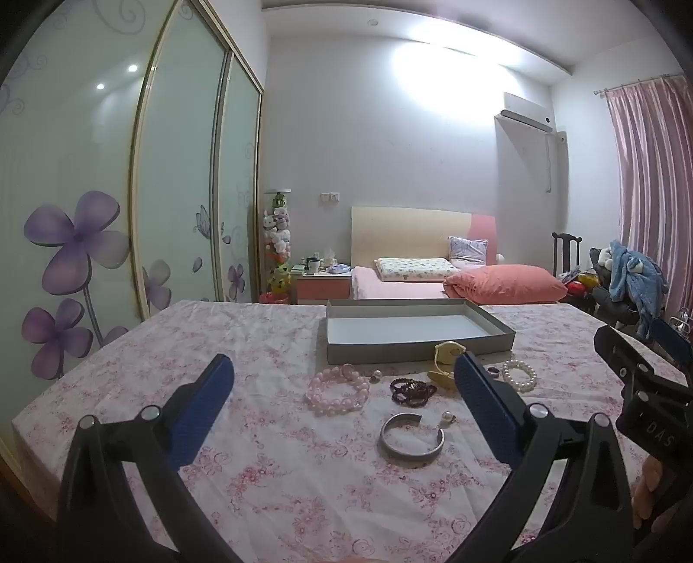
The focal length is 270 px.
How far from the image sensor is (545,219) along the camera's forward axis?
2428 mm

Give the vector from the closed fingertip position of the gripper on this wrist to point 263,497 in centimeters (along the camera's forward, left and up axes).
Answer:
(2.7, 6.8, -14.2)

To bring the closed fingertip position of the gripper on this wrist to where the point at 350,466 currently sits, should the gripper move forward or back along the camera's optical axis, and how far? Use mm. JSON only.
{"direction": "forward", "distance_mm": 70}

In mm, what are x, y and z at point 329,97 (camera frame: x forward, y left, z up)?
(2126, 153, 1787)

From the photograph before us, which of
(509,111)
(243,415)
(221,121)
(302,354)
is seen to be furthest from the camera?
(509,111)

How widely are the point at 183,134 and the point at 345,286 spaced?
1.624m

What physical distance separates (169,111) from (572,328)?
1.700 meters

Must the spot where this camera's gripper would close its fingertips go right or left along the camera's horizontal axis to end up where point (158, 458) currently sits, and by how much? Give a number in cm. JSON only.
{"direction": "left", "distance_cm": 4.7}

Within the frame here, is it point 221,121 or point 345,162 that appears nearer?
point 221,121

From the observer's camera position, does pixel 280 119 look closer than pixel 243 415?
No

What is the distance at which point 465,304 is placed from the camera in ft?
1.902

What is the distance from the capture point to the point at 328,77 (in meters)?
2.070

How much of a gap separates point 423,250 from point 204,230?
184.6 cm

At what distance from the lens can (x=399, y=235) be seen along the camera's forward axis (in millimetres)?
2371

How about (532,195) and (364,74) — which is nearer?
(364,74)

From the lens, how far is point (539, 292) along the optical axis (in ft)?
4.057

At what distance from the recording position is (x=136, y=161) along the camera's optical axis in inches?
26.76

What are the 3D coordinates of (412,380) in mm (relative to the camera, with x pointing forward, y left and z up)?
(328, -88, -129)

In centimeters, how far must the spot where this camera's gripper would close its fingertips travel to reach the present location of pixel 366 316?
43.7

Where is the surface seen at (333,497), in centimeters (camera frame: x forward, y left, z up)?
(16.5, 1.0, -17.6)

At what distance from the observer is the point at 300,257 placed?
8.093 feet

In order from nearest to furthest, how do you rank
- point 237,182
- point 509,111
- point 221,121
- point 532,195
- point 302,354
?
point 302,354 < point 221,121 < point 237,182 < point 509,111 < point 532,195

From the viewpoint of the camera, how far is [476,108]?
2.151 m

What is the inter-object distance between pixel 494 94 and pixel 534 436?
11.153 feet

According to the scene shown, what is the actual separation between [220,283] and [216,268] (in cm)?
10.6

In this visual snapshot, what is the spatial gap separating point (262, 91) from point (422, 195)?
1.887 meters

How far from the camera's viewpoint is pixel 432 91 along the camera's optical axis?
83.17 inches
